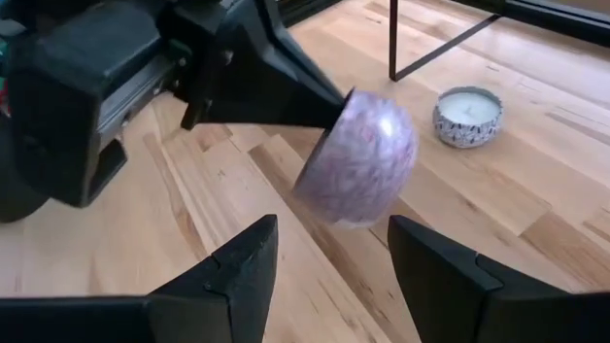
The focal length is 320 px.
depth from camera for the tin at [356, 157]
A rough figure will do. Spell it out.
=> Five inches
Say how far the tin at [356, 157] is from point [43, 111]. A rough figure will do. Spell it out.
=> Four inches
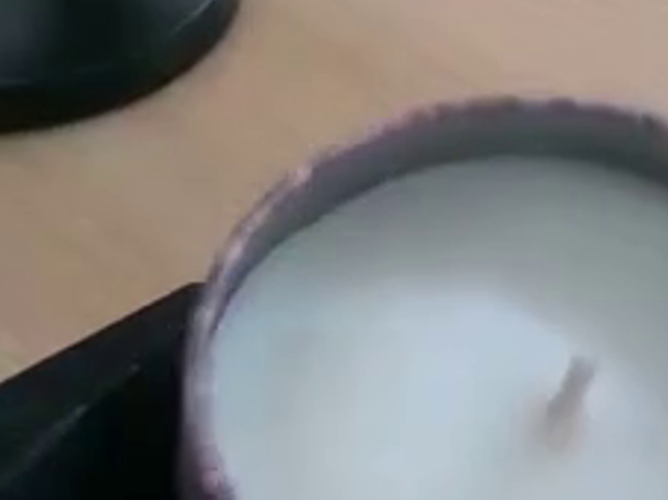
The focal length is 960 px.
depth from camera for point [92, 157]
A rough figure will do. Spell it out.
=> Six inches
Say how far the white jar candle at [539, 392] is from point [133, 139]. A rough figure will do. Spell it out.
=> Three inches
